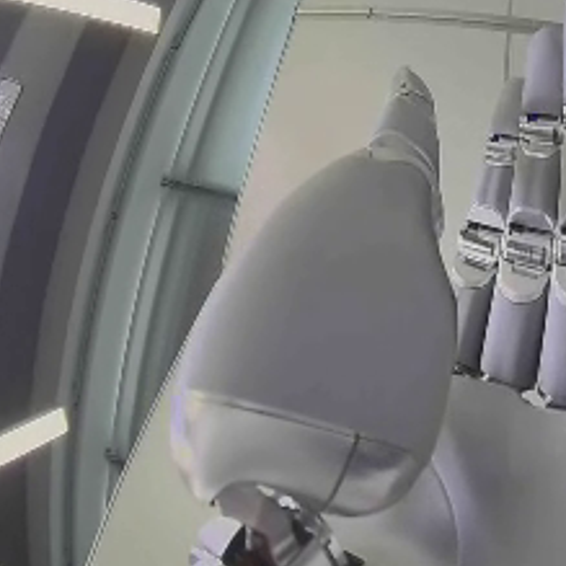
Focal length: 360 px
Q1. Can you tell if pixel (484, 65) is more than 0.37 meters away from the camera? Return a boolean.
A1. true

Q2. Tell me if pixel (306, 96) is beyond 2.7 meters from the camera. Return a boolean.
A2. false

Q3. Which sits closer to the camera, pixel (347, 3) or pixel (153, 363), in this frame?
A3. pixel (347, 3)

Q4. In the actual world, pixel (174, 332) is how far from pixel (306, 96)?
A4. approx. 1.37 meters

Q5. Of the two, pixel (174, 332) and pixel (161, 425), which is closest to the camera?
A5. pixel (161, 425)

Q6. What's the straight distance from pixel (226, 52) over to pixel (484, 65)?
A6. approx. 1.58 meters

